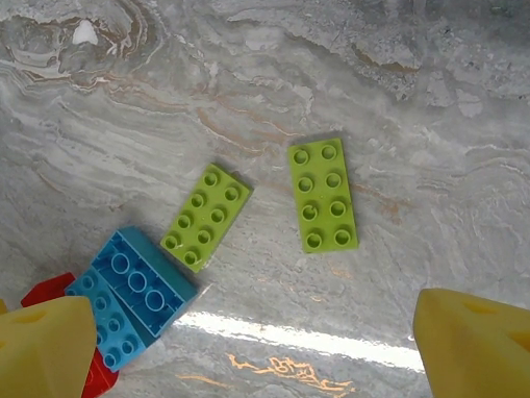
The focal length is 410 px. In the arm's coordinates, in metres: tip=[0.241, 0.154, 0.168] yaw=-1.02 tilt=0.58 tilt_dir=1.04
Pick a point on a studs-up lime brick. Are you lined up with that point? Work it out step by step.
Studs-up lime brick: pixel (323, 196)
Where the gripper would land: (327, 233)
Error right in the image ≈ -0.002 m
Error up in the image ≈ 0.021 m
Image right, in the arm's axes = (cos(yaw), sin(yaw)) = (cos(-1.02), sin(-1.02)) = (0.523, -0.852)
Image up, in the arm's axes = (-sin(yaw), cos(yaw)) = (0.852, 0.523)
Move = error right × image right + error up × image up = -0.002 × (0.523, -0.852) + 0.021 × (0.852, 0.523) = (0.017, 0.013) m
Target = tip + move = (0.241, 0.154) + (0.017, 0.013) = (0.258, 0.167) m
Length of the move = √(0.017² + 0.013²) = 0.021 m
Lined up (within 0.02 m)? 0.021 ≥ 0.02, so no
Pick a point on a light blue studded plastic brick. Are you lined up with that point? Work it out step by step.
Light blue studded plastic brick: pixel (149, 284)
Where the gripper would land: (327, 233)
Error right in the image ≈ -0.109 m
Error up in the image ≈ -0.032 m
Image right, in the arm's axes = (cos(yaw), sin(yaw)) = (cos(-1.02), sin(-1.02)) = (0.523, -0.852)
Image up, in the arm's axes = (-sin(yaw), cos(yaw)) = (0.852, 0.523)
Move = error right × image right + error up × image up = -0.109 × (0.523, -0.852) + (-0.032) × (0.852, 0.523) = (-0.084, 0.076) m
Target = tip + move = (0.241, 0.154) + (-0.084, 0.076) = (0.157, 0.230) m
Length of the move = √((-0.084)² + 0.076²) = 0.113 m
Lined up (within 0.02 m)? 0.113 ≥ 0.02, so no
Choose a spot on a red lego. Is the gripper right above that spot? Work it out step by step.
Red lego: pixel (100, 380)
Where the gripper would land: (327, 233)
Error right in the image ≈ -0.145 m
Error up in the image ≈ -0.094 m
Image right, in the arm's axes = (cos(yaw), sin(yaw)) = (cos(-1.02), sin(-1.02)) = (0.523, -0.852)
Image up, in the arm's axes = (-sin(yaw), cos(yaw)) = (0.852, 0.523)
Move = error right × image right + error up × image up = -0.145 × (0.523, -0.852) + (-0.094) × (0.852, 0.523) = (-0.156, 0.074) m
Target = tip + move = (0.241, 0.154) + (-0.156, 0.074) = (0.085, 0.228) m
Length of the move = √((-0.156)² + 0.074²) = 0.173 m
Lined up (within 0.02 m)? 0.173 ≥ 0.02, so no
